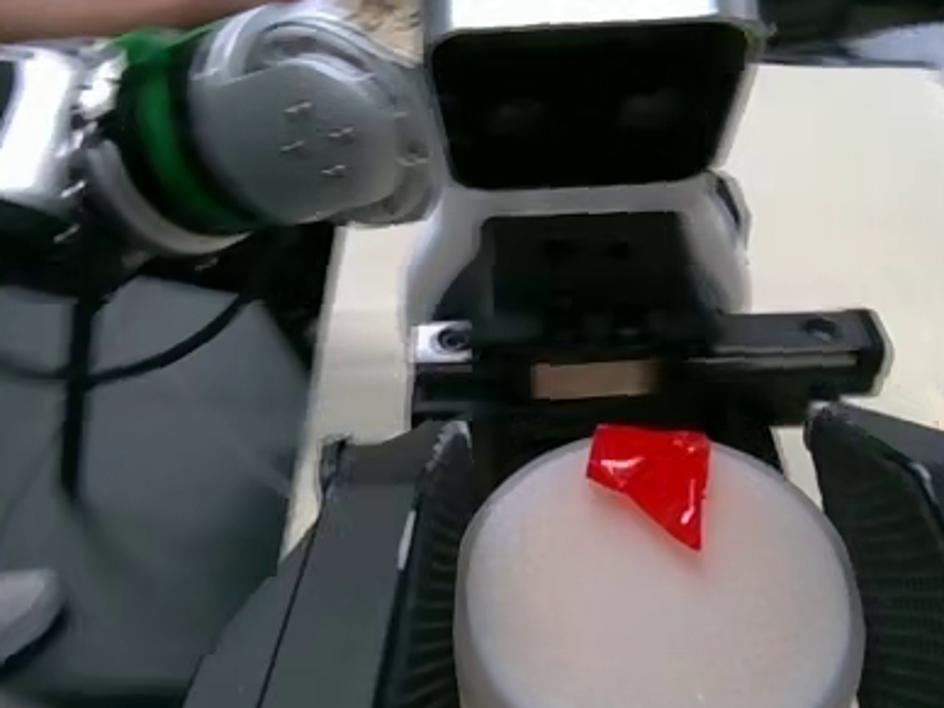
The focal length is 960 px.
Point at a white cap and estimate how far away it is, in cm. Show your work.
Position in the image: (655, 687)
Opposite edges: (459, 665), (855, 680)
Apparent size = √((855 − 459)² + (680 − 665)²) = 396 px
Real size ≈ 3.4 cm
Depth = focal length × real size / apparent size = 960 × 3.4 / 396 = 8.2 cm
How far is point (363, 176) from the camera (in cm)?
24.9
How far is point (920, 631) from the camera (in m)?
0.075
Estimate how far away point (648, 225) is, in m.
0.151
